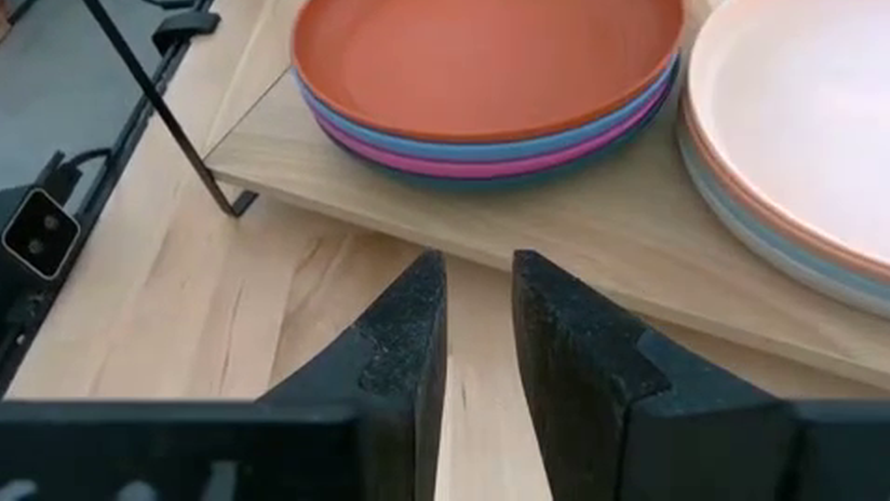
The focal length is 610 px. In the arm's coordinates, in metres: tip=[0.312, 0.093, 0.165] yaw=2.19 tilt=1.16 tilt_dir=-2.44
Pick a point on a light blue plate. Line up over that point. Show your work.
Light blue plate: pixel (475, 153)
Where the gripper would land: below the picture
Error right in the picture ≈ -0.007 m
Error up in the picture ≈ 0.119 m
Picture right, in the arm's axes = (cos(yaw), sin(yaw)) = (cos(2.19), sin(2.19)) = (-0.580, 0.814)
Picture up, in the arm's axes = (-sin(yaw), cos(yaw)) = (-0.814, -0.580)
Move = error right * picture right + error up * picture up = -0.007 * (-0.580, 0.814) + 0.119 * (-0.814, -0.580) = (-0.093, -0.075) m
Goal = tip + move = (0.312, 0.093) + (-0.093, -0.075) = (0.219, 0.018) m
Length of the move = sqrt((-0.093)^2 + (-0.075)^2) = 0.119 m
Lined up already (within 0.02 m)? 0.119 >= 0.02, so no
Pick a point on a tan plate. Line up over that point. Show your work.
Tan plate: pixel (855, 94)
Where the gripper would land: below the picture
Error right in the picture ≈ 0.172 m
Error up in the picture ≈ 0.161 m
Picture right, in the arm's axes = (cos(yaw), sin(yaw)) = (cos(2.19), sin(2.19)) = (-0.580, 0.814)
Picture up, in the arm's axes = (-sin(yaw), cos(yaw)) = (-0.814, -0.580)
Move = error right * picture right + error up * picture up = 0.172 * (-0.580, 0.814) + 0.161 * (-0.814, -0.580) = (-0.231, 0.047) m
Goal = tip + move = (0.312, 0.093) + (-0.231, 0.047) = (0.081, 0.140) m
Length of the move = sqrt((-0.231)^2 + 0.047^2) = 0.236 m
Lined up already (within 0.02 m)? 0.236 >= 0.02, so no
